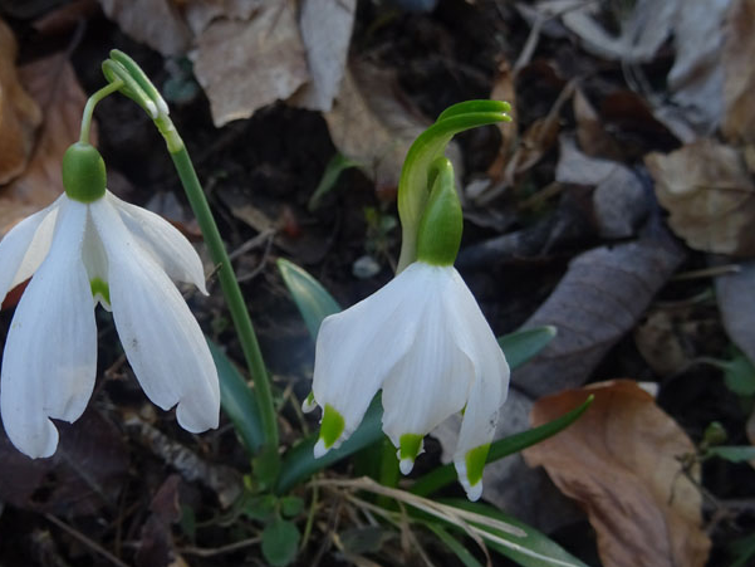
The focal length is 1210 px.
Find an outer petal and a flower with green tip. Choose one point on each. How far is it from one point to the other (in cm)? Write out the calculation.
Outer petal: pixel (52, 343), depth ≈ 11.0 cm
Flower with green tip: pixel (68, 299), depth ≈ 11.0 cm
Gap across the image ≈ 0.4 cm
Depth gap = 11.0 - 11.0 = 0.0 cm
Straight-line distance = √(gap across the image² + depth gap²) = √(0.4² + 0.0²) = 0.4 cm
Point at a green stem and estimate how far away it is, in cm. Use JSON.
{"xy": [230, 296], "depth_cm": 13.5}
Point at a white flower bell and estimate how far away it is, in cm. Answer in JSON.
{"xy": [416, 353], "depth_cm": 10.9}
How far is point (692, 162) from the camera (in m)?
0.193
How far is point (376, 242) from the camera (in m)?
0.191
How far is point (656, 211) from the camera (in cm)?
19.5
